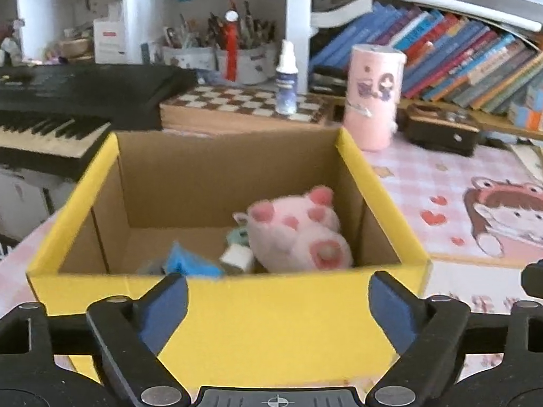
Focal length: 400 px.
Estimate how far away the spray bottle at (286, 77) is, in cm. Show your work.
Physical size ~ 12.1 cm
Opposite edges: (286, 117), (287, 40)
Size in the image = sqrt((287 - 286)**2 + (117 - 40)**2) = 77 px
Depth = focal length * physical size / size in the image = 400 * 12.1 / 77 = 62.9 cm
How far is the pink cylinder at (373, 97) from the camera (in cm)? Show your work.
Physical size ~ 8.5 cm
Opposite edges: (345, 94), (399, 101)
Size in the image = sqrt((399 - 345)**2 + (101 - 94)**2) = 54 px
Depth = focal length * physical size / size in the image = 400 * 8.5 / 54 = 63.0 cm
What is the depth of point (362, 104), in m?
0.599
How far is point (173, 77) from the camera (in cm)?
76.4
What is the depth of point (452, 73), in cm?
72.4
